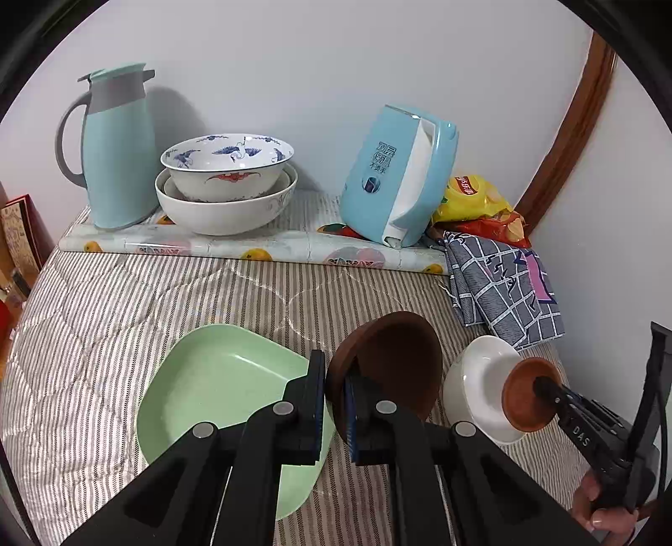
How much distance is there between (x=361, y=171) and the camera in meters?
0.332

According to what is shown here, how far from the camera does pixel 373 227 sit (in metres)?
0.358

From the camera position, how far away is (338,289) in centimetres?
31.3

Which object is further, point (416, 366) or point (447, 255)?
point (447, 255)

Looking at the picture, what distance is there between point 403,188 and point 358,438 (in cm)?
30.7

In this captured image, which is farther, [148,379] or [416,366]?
[148,379]

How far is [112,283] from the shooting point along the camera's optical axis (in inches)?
9.11

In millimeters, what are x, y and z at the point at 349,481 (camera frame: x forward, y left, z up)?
(180, -15, -164)

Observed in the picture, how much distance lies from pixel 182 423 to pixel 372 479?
0.169 metres

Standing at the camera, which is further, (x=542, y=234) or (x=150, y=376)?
(x=542, y=234)

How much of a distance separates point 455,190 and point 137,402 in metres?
0.555

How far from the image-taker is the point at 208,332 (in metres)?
0.193

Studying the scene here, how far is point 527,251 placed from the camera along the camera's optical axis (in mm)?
403

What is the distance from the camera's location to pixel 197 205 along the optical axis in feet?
0.755

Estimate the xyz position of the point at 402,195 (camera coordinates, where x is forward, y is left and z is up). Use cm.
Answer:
(30.8, -9.1, 12.5)

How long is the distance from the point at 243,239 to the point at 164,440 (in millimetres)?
241

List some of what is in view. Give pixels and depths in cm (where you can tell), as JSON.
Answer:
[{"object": "teal jug", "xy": [116, 147]}, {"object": "bowls", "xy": [227, 185], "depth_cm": 24.7}, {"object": "dark brown plate", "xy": [391, 370], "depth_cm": 13.0}]

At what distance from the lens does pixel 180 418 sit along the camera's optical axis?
0.167 metres
